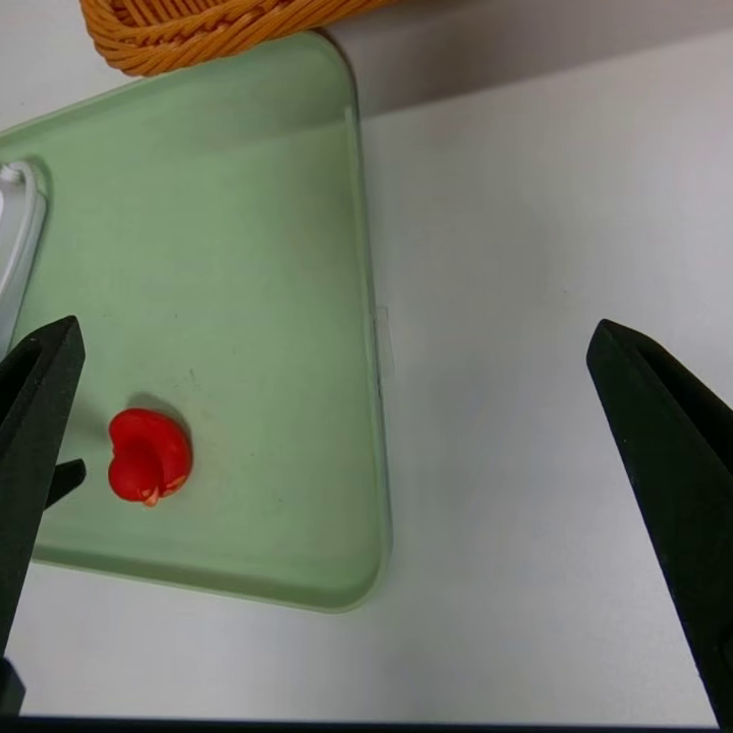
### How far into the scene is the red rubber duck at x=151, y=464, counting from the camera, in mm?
roughly 335 millimeters

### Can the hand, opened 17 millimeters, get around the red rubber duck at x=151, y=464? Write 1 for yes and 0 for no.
0

